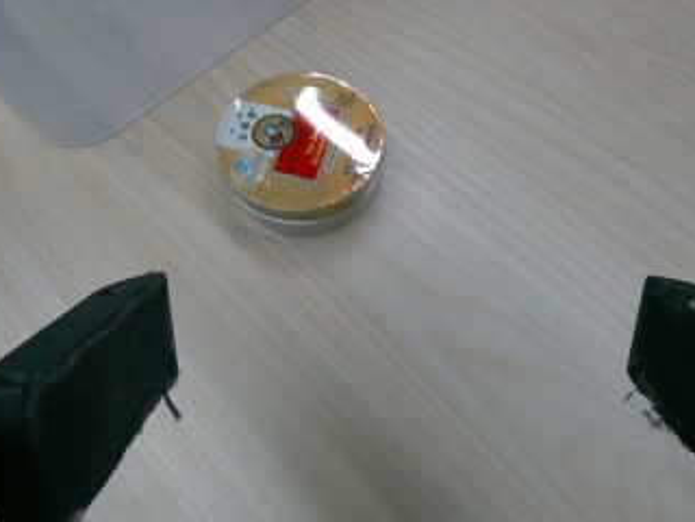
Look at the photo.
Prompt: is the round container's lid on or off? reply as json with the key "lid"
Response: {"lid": "on"}

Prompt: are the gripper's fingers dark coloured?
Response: yes, they're black

Prompt: Which one's nearer, the tin at <298, 151> or the spot at <109, 27>?
Response: The tin at <298, 151>

Prompt: From this vantage point, how far off is the spot at <237, 190>?
Response: 187 mm

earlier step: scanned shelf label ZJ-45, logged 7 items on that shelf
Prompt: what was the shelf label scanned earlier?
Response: it was ZJ-45

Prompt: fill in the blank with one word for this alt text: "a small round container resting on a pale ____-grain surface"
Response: wood

